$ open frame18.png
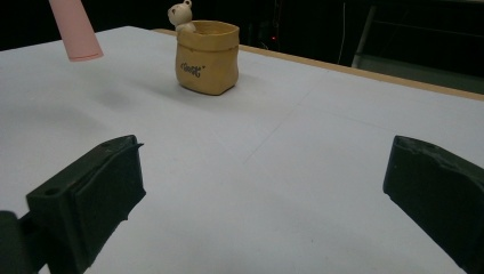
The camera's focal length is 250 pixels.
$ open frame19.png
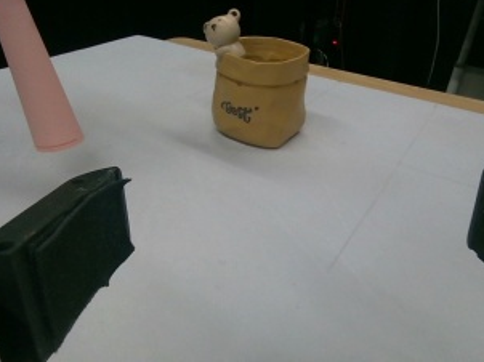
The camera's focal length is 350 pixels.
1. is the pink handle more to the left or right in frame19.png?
left
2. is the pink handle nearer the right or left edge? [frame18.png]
left
